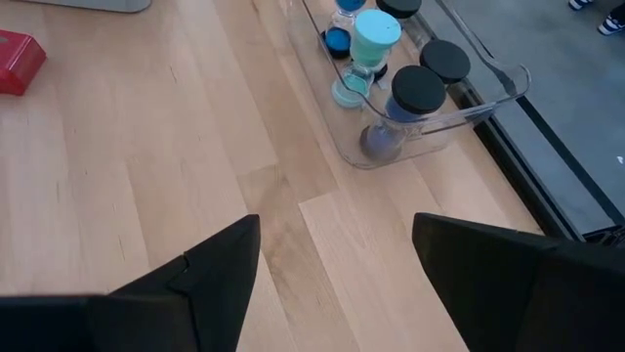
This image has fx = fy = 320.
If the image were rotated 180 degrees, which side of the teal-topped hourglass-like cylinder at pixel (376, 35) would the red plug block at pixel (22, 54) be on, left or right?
Right
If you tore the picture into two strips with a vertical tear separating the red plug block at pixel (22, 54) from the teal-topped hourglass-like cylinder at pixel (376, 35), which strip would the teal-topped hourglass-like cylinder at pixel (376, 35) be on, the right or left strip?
Right
